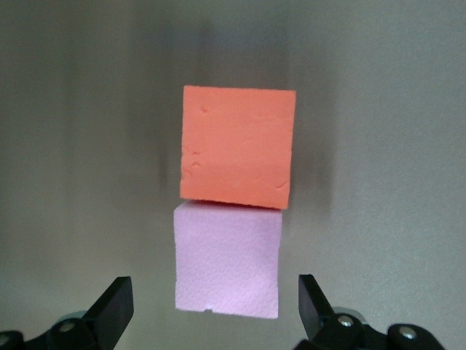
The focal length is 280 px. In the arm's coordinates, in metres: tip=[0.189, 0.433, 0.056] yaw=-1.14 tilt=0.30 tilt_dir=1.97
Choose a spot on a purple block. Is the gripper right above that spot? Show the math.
Purple block: at (227, 243)
Where the gripper would land: (216, 278)
Offset right in the picture ≈ 0.008 m
Offset up in the picture ≈ 0.023 m
Picture right, in the arm's axes = (cos(yaw), sin(yaw)) = (cos(-1.14), sin(-1.14)) = (0.418, -0.909)
Picture up, in the arm's axes = (-sin(yaw), cos(yaw)) = (0.909, 0.418)
Move = offset right × picture right + offset up × picture up = 0.008 × (0.418, -0.909) + 0.023 × (0.909, 0.418) = (0.024, 0.002) m
Goal = tip + move = (0.189, 0.433) + (0.024, 0.002) = (0.213, 0.435) m
Distance to move = √(0.024² + 0.002²) = 0.024 m
Lined up (within 0.02 m)? 0.024 ≥ 0.02, so no
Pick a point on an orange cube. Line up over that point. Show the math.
Orange cube: at (237, 129)
Where the gripper would land: (216, 278)
Offset right in the picture ≈ 0.013 m
Offset up in the picture ≈ 0.085 m
Picture right, in the arm's axes = (cos(yaw), sin(yaw)) = (cos(-1.14), sin(-1.14)) = (0.418, -0.909)
Picture up, in the arm's axes = (-sin(yaw), cos(yaw)) = (0.909, 0.418)
Move = offset right × picture right + offset up × picture up = 0.013 × (0.418, -0.909) + 0.085 × (0.909, 0.418) = (0.083, 0.024) m
Goal = tip + move = (0.189, 0.433) + (0.083, 0.024) = (0.272, 0.457) m
Distance to move = √(0.083² + 0.024²) = 0.086 m
Lined up before moving (within 0.02 m)? 0.086 ≥ 0.02, so no
